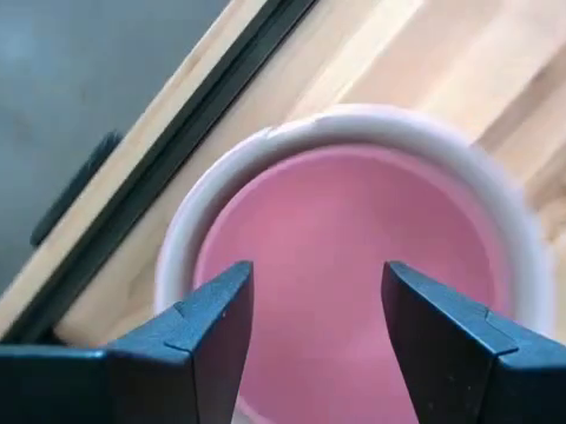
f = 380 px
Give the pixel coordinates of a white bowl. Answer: (373, 124)
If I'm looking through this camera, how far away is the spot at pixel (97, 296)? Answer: 271 millimeters.
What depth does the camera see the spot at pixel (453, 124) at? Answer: 250 millimeters.
